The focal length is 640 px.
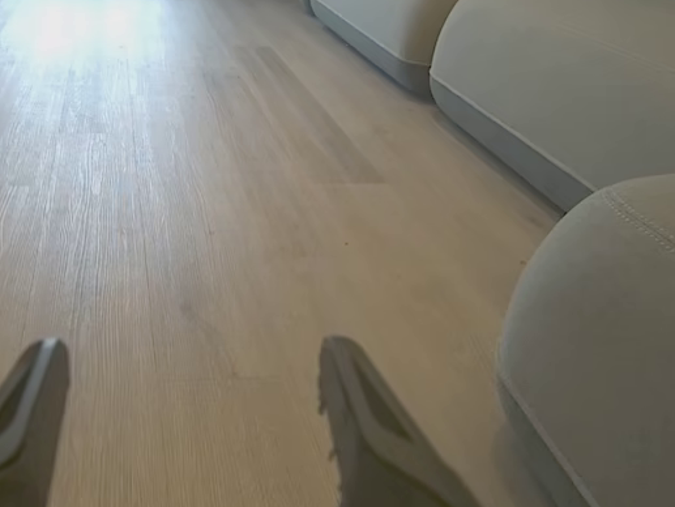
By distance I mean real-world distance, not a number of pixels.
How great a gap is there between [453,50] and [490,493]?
3.984ft

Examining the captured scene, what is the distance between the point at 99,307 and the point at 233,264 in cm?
24.1

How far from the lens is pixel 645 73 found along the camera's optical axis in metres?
1.15

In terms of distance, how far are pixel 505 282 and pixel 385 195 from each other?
13.34 inches

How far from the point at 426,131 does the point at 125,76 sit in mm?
872

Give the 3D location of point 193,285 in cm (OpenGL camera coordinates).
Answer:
(-22.5, -5.0, -98.9)

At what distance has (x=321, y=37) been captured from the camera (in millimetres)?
2493

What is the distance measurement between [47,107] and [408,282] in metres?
1.06

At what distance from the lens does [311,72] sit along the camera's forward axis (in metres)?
2.08

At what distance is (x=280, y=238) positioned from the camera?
3.778ft

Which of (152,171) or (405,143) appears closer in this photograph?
(152,171)

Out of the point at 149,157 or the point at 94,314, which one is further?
the point at 149,157

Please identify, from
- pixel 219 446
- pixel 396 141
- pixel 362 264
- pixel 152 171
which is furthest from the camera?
pixel 396 141

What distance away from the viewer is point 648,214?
603 millimetres

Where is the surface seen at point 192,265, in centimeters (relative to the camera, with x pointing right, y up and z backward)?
(-23.8, -2.0, -103.5)

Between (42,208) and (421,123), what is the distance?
3.349ft

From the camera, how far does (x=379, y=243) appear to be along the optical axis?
118.5 centimetres

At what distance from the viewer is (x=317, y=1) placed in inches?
101.03

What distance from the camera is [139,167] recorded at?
1.31m

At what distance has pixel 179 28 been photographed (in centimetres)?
240.0

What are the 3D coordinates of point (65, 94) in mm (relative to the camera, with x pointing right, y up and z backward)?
(-724, 430, -1641)

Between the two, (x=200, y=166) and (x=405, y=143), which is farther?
(x=405, y=143)

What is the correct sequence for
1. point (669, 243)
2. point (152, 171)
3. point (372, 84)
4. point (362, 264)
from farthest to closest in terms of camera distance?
point (372, 84)
point (152, 171)
point (362, 264)
point (669, 243)
